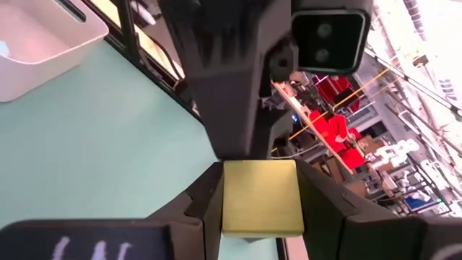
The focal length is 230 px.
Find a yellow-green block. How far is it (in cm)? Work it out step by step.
Pixel: (262, 204)
Endpoints: (263, 160), (263, 237)
Apparent span = 237 - 160 = 77 px
Physical span ≈ 2.8 cm
Depth = focal length * physical span / apparent span = 230 * 2.8 / 77 = 8.4 cm
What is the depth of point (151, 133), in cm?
43.6
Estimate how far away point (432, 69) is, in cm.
365.9
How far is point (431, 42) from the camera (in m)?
3.366
